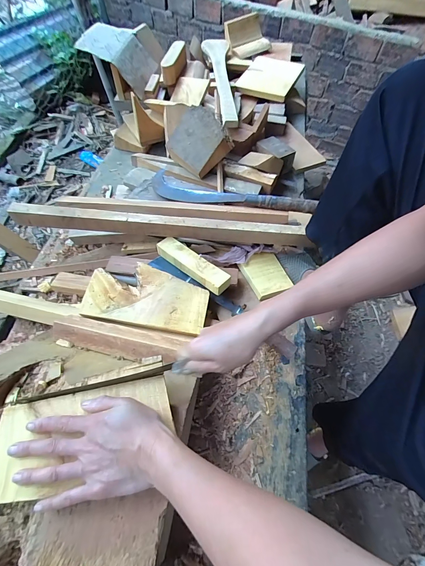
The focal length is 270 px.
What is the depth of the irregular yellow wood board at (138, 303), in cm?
55.2
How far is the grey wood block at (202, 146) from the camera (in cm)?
76.9
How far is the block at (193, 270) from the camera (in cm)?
57.8
